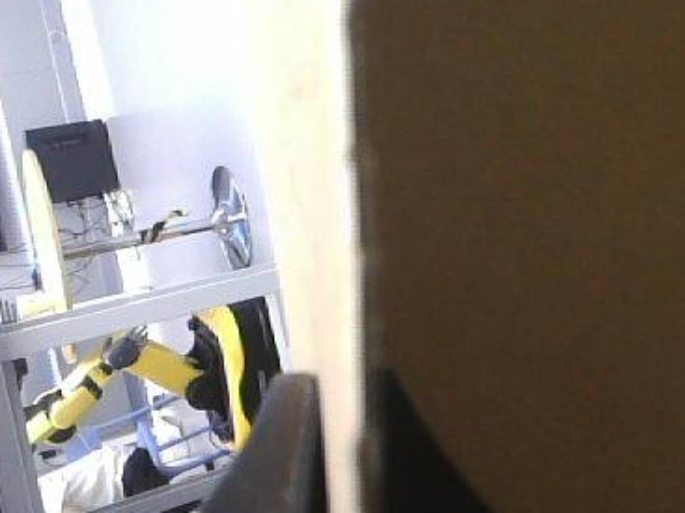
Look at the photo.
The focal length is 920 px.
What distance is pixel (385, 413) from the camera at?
0.3 feet
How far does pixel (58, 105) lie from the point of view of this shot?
12.1 feet
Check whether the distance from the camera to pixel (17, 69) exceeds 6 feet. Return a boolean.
true
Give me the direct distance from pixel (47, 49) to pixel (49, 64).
0.2 feet
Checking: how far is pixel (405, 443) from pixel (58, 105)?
12.6 feet
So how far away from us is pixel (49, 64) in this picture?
12.0 feet
